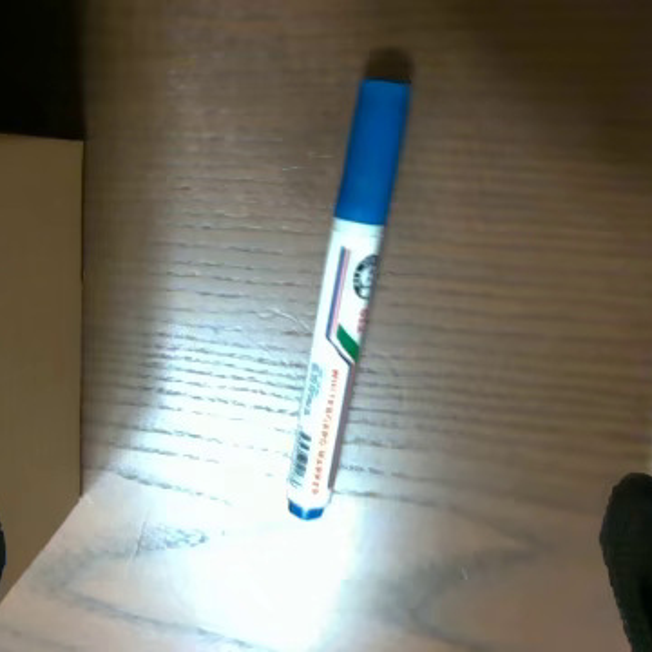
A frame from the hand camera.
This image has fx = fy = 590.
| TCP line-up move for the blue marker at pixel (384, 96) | Right by 3 centimetres / up by 6 centimetres. |
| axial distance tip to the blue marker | 10 centimetres. |
